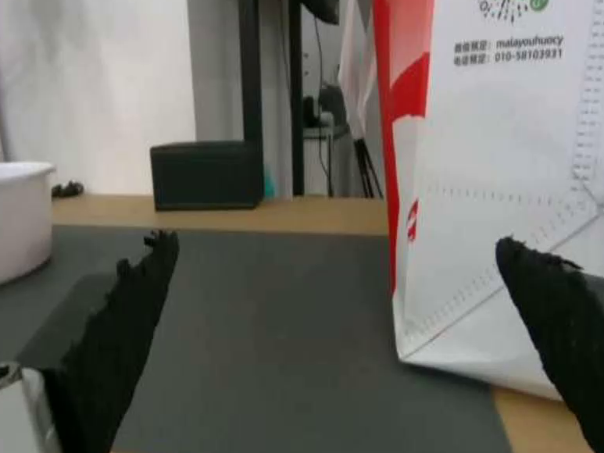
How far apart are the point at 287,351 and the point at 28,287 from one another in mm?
349

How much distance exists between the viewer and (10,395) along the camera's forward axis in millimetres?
68

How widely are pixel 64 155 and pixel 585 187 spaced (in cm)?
109.1

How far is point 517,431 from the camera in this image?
0.786 feet

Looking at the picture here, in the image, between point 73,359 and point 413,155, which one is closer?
point 73,359

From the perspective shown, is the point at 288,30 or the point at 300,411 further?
the point at 288,30

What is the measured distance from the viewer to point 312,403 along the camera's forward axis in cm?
27.0

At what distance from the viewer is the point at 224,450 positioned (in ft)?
0.773

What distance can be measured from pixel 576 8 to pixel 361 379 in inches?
8.68

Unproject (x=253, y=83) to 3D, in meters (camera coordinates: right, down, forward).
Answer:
(-0.120, -0.267, 0.966)

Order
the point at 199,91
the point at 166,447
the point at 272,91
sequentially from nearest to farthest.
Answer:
the point at 166,447 → the point at 199,91 → the point at 272,91

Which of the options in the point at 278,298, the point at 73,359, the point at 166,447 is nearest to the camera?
the point at 73,359

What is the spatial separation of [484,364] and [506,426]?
3.4cm

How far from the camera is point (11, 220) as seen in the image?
43.3 cm

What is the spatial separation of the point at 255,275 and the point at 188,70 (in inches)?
21.78

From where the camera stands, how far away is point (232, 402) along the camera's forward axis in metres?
0.272

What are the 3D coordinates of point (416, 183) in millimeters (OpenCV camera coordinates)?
(76, -21, 255)

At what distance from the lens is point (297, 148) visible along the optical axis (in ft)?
5.138

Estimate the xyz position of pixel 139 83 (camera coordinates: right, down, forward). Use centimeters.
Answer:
(-38.2, -25.1, 90.8)

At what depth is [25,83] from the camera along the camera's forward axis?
38.12 inches

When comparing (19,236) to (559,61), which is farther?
(19,236)

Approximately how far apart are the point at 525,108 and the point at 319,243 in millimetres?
367

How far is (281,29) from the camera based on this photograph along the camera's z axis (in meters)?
1.464
